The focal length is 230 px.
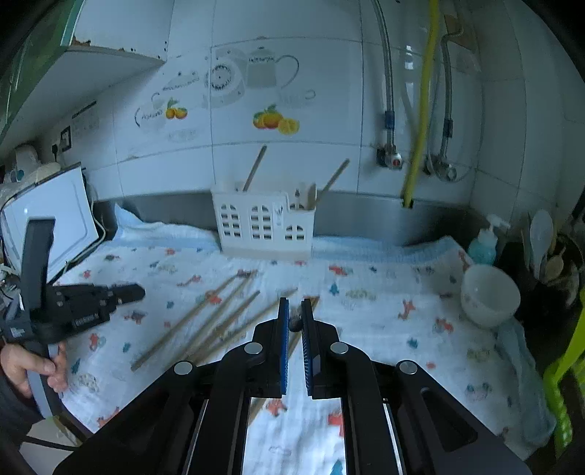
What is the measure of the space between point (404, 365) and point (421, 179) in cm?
50.4

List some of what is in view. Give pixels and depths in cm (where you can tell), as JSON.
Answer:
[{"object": "soap bottle", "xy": [485, 241], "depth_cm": 32.9}, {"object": "green rack", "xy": [563, 369]}, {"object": "chopstick", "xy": [294, 320]}, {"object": "white bowl", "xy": [490, 292]}, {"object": "white appliance", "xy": [48, 212]}]

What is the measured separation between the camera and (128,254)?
45.8 centimetres

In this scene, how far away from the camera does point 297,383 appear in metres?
0.23

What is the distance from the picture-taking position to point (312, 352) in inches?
3.17

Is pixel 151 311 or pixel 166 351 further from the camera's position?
pixel 151 311

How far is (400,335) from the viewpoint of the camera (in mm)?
280

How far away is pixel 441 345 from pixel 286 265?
0.31 m

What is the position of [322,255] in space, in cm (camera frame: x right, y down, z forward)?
(6.4, 1.6, 46.3)

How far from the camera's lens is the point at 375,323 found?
0.30m

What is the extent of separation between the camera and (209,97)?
15.56 inches

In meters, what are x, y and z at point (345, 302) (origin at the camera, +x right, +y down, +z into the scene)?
(0.086, 0.086, 0.346)

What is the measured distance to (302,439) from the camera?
16.6 centimetres

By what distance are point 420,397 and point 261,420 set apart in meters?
0.20

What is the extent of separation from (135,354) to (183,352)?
0.263 ft

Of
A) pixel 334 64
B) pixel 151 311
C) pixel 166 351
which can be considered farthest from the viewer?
pixel 334 64

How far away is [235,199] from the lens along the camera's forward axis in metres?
0.39

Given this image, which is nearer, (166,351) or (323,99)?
(166,351)
